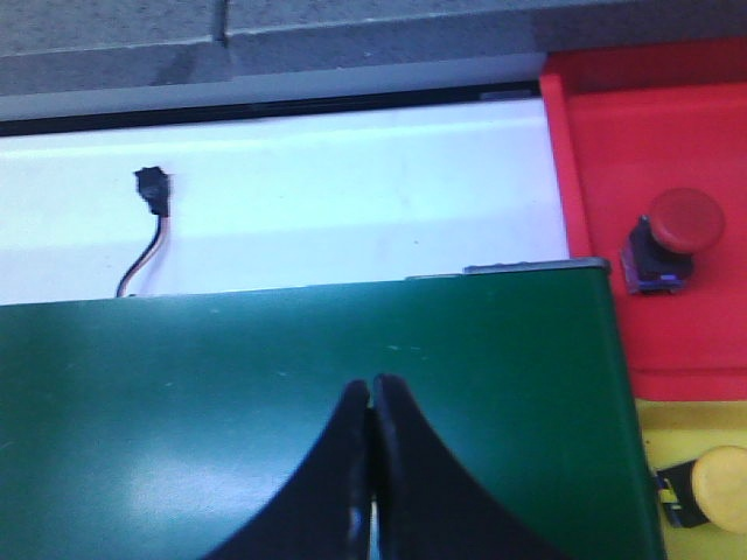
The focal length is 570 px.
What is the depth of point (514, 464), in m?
0.28
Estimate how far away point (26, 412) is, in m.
0.32
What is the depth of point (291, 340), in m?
0.31
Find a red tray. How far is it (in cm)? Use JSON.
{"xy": [595, 151], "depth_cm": 41.3}
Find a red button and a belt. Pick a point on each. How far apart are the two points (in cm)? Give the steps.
Red button: pixel (683, 222), depth ≈ 30.5 cm
Belt: pixel (175, 384), depth ≈ 31.2 cm
Offset across the image ≈ 28.3 cm
Depth offset = 31.2 − 30.5 = 0.7 cm
Total distance = √(offset across the image² + depth offset²) = √(28.3² + 0.7²) = 28.3 cm
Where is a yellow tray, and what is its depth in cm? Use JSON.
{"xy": [655, 422], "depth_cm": 33.0}
